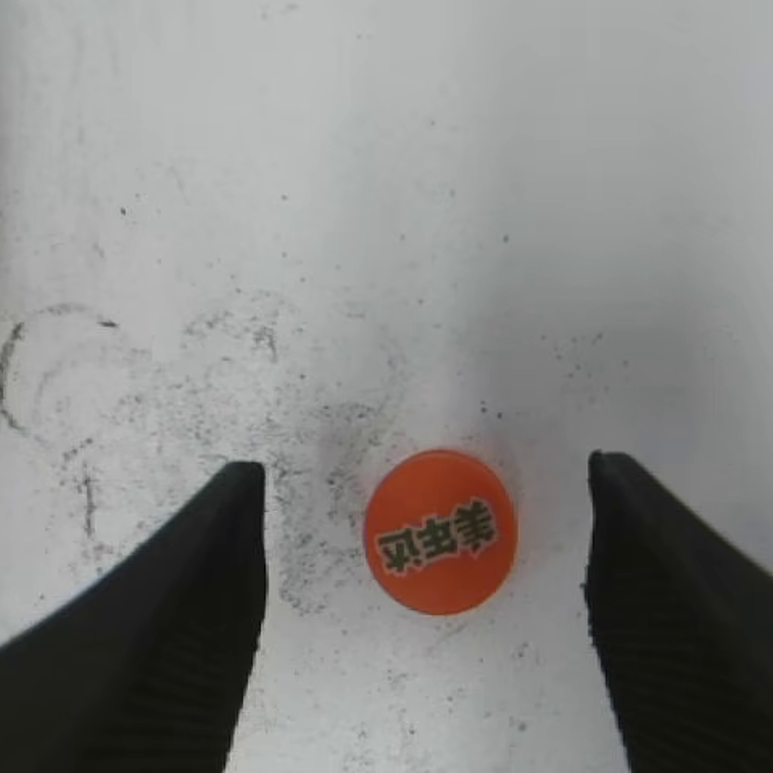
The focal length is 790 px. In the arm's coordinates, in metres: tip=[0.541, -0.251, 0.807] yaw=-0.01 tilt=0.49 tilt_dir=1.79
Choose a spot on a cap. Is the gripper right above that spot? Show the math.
Cap: pixel (442, 532)
Where the gripper would land: (440, 502)
Offset right in the picture ~ 0.001 m
Offset up in the picture ~ -0.005 m
Picture right, in the arm's axes = (cos(yaw), sin(yaw)) = (cos(-0.01), sin(-0.01)) = (1.000, -0.010)
Picture up, in the arm's axes = (-sin(yaw), cos(yaw)) = (0.010, 1.000)
Move = offset right * picture right + offset up * picture up = 0.001 * (1.000, -0.010) + (-0.005) * (0.010, 1.000) = (0.001, -0.005) m
Target = tip + move = (0.541, -0.251) + (0.001, -0.005) = (0.542, -0.256) m
Distance to move = sqrt(0.001**2 + (-0.005)**2) = 0.005 m
Lined up (within 0.02 m)? 0.005 < 0.02, so yes
